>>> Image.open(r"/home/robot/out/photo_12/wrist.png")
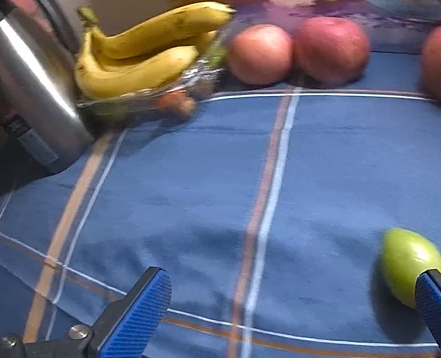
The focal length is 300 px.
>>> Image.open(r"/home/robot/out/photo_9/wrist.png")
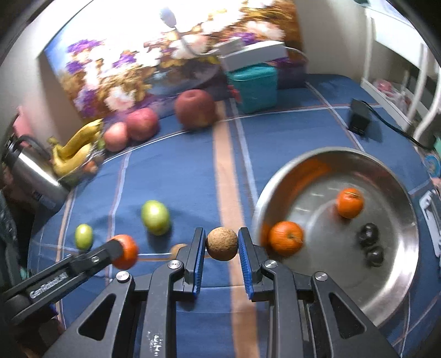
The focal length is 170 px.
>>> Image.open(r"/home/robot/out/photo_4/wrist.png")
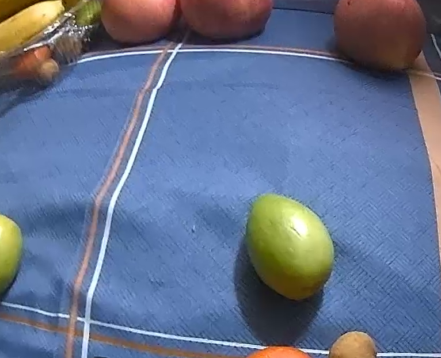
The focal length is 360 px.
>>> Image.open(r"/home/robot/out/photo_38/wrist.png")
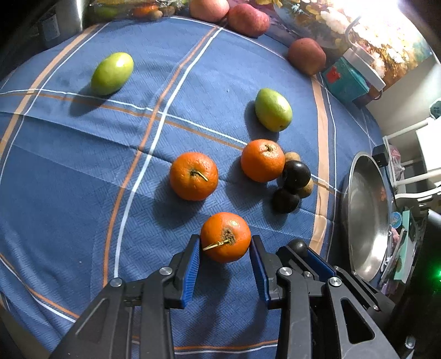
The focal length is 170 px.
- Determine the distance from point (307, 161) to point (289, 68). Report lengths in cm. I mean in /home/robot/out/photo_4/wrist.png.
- They're about 9.3 centimeters apart.
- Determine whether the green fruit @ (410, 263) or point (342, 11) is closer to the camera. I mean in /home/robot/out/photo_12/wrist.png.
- The green fruit @ (410, 263), it seems.
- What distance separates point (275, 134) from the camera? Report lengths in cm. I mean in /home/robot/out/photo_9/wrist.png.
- Roughly 25.2 centimeters from the viewpoint.
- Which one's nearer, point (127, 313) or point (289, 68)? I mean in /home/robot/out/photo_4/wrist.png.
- The closer one is point (127, 313).
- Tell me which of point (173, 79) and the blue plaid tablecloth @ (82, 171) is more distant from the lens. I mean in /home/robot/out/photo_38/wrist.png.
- I think point (173, 79).
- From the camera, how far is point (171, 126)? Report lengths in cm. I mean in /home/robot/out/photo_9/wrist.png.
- Roughly 33.8 centimeters.
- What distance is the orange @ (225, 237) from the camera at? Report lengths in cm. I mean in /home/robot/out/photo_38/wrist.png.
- 10.9 centimeters, roughly.
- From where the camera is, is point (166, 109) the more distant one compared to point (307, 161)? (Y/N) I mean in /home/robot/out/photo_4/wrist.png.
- Y.
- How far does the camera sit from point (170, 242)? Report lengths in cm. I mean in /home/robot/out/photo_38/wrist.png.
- The depth is 12.7 centimeters.
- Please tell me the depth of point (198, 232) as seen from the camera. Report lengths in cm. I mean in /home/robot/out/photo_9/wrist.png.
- Close to 11.4 centimeters.
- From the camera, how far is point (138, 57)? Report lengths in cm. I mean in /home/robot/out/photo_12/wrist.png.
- Its depth is about 33.0 centimeters.
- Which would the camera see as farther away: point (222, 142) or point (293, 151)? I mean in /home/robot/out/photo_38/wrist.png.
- Point (293, 151) is the farther one.
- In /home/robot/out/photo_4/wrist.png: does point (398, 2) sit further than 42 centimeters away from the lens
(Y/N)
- N.
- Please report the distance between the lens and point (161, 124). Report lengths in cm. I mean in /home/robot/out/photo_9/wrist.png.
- I'd say 35.4 centimeters.
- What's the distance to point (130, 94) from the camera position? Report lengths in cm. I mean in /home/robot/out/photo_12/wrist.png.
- Approximately 29.8 centimeters.
